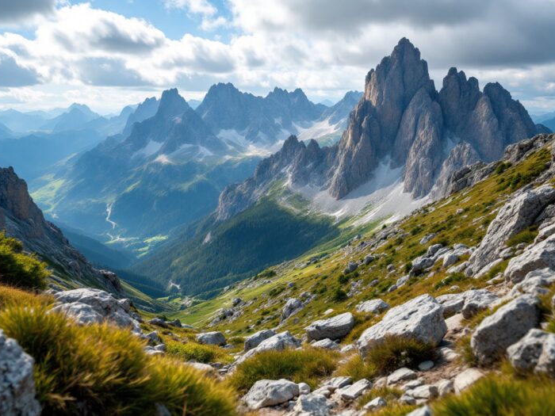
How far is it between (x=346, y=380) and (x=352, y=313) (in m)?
10.8

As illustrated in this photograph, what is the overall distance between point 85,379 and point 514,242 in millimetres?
21880

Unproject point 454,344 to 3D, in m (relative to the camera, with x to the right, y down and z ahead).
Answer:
(5.52, 4.25, 11.26)

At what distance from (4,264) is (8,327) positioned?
1433 cm

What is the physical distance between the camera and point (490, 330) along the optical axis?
8553mm

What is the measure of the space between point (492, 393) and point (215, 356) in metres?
17.7

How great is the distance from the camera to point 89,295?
62.8 ft

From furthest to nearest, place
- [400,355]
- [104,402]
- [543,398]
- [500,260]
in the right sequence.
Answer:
[500,260]
[400,355]
[104,402]
[543,398]

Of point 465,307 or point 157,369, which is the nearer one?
point 157,369

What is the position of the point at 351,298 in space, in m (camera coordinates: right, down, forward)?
(12.36, 15.12, 60.01)

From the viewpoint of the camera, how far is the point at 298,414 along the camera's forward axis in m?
9.92

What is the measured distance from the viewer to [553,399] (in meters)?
4.94

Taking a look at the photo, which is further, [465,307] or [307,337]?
[307,337]

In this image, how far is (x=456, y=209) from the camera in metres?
76.2

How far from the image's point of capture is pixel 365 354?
40.7ft

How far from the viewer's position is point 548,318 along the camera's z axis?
8.16 m

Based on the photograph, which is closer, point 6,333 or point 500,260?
point 6,333

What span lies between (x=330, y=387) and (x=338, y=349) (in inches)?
198

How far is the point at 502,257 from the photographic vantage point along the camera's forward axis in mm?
19863

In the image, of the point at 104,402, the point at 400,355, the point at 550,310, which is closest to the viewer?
the point at 104,402

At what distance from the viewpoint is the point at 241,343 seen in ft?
124

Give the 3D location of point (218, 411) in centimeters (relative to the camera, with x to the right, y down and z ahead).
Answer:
(-123, 424, 740)

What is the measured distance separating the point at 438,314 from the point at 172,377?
863 cm
